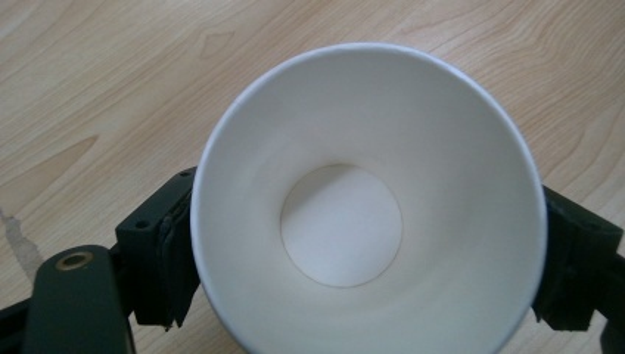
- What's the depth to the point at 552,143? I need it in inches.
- About 5.9 inches
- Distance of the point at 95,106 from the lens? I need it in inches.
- About 6.1 inches
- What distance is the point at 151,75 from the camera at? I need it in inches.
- About 6.2 inches
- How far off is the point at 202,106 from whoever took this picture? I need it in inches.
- About 6.1 inches
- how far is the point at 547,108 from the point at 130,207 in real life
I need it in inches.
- About 8.0 inches
